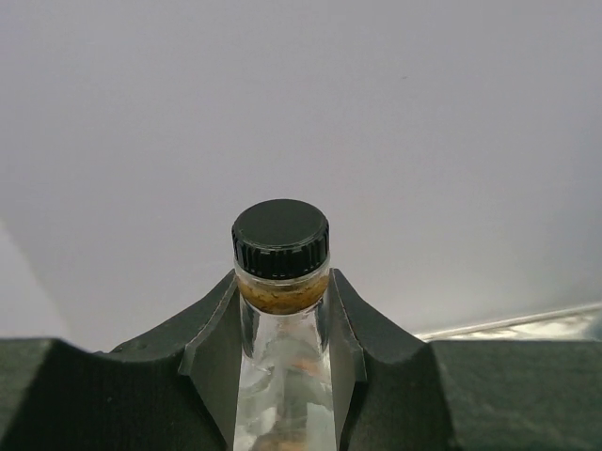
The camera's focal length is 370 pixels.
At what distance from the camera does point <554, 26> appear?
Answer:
19.7in.
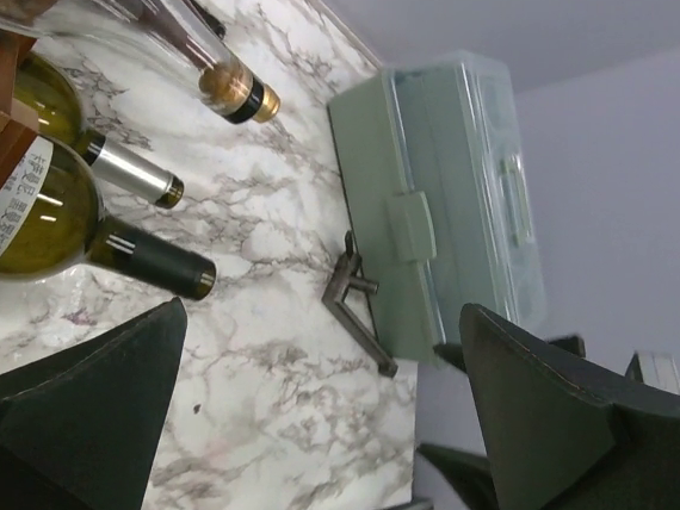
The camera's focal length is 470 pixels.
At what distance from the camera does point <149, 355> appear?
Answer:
4.8in.
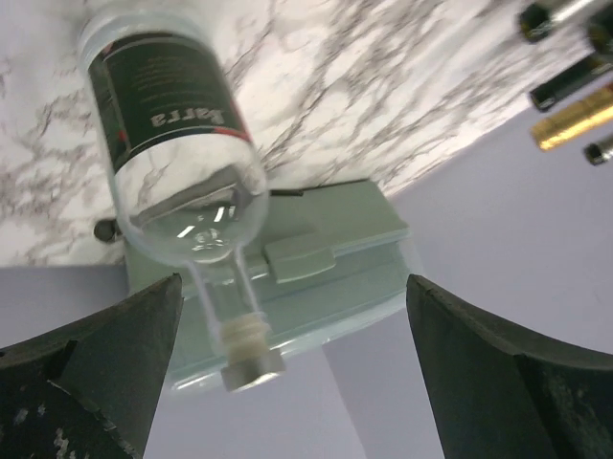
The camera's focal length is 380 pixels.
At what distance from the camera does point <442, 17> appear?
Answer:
14.0in.
